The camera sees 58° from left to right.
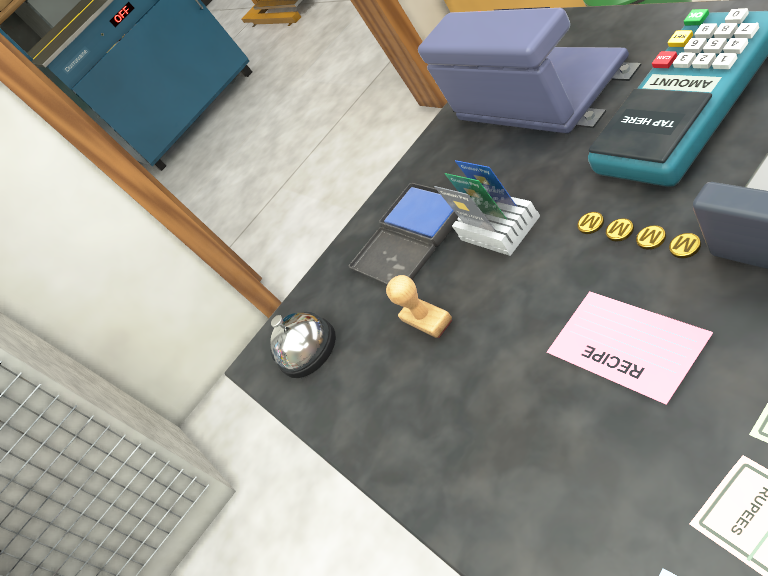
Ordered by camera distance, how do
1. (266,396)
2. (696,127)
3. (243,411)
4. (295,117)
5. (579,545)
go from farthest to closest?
1. (295,117)
2. (243,411)
3. (266,396)
4. (696,127)
5. (579,545)

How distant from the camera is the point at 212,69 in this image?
371.1 cm

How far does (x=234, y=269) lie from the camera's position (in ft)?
7.322

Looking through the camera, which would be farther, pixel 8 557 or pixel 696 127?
pixel 8 557

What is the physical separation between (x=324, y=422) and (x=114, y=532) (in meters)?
1.253

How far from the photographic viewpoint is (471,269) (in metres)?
0.795

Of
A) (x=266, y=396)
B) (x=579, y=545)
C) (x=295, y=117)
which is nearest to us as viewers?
(x=579, y=545)

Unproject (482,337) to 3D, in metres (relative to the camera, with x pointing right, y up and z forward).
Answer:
(0.103, -0.052, 0.724)

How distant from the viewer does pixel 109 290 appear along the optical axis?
2018 millimetres

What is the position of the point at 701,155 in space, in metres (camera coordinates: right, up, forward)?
(0.326, 0.136, 0.713)

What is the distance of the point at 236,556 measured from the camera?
5.940ft

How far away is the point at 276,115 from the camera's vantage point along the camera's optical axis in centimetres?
335.8

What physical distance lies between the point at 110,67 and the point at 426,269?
3.108 m

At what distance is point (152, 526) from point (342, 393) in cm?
128.1

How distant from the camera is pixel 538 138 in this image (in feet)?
2.859

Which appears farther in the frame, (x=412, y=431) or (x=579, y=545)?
(x=412, y=431)

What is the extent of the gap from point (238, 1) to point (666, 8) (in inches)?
178.88

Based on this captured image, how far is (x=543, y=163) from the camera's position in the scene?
2.749 ft

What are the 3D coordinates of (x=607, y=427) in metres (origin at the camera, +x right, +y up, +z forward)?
(0.190, -0.119, 0.589)

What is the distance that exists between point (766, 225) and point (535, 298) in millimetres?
232

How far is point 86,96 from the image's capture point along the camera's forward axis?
11.070 feet

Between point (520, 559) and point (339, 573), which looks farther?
point (339, 573)

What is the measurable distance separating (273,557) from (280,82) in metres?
2.543
